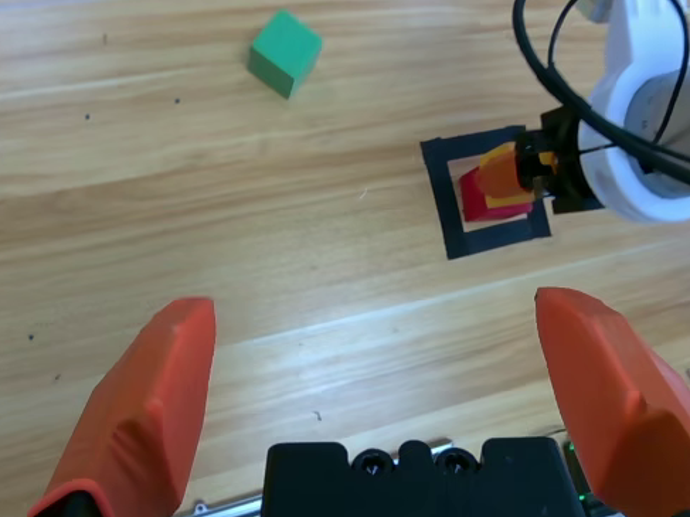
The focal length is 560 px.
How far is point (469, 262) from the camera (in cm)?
47.2
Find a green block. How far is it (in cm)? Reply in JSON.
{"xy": [285, 50], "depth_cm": 41.0}
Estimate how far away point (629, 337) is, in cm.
11.4
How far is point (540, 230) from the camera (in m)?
0.489
